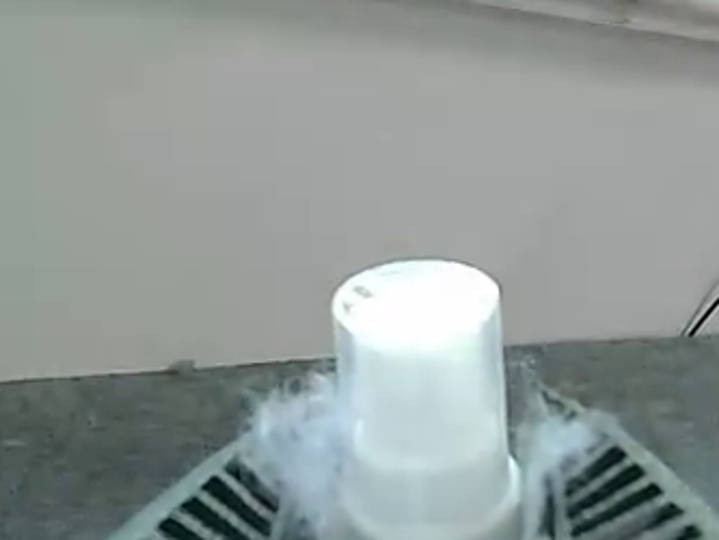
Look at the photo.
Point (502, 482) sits 0.11m from the camera.
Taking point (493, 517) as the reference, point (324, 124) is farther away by 0.38m.
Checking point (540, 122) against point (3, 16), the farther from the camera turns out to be point (540, 122).
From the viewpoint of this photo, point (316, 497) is 0.12m away.
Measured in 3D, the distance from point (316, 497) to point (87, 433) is 0.40m.
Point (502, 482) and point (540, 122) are 0.46m apart.
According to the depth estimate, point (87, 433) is 0.49m from the camera.
